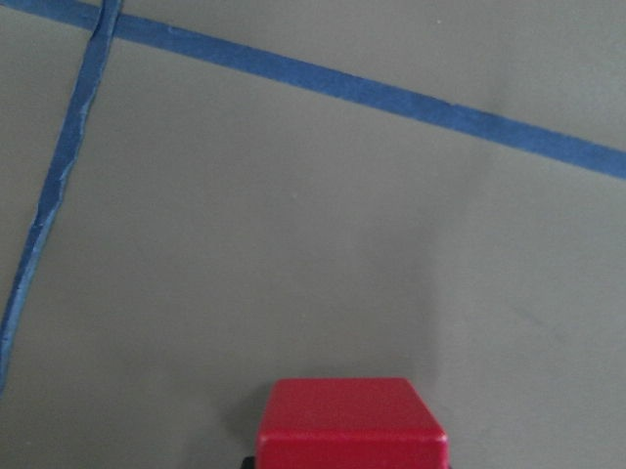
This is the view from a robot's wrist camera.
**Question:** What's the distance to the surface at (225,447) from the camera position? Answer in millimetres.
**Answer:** 175 mm

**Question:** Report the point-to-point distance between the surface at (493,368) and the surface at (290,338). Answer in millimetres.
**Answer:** 77 mm

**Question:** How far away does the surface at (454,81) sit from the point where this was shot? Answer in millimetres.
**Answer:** 174 mm

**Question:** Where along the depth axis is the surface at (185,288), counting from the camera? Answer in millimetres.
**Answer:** 177 mm

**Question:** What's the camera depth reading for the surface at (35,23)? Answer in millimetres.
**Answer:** 183 mm

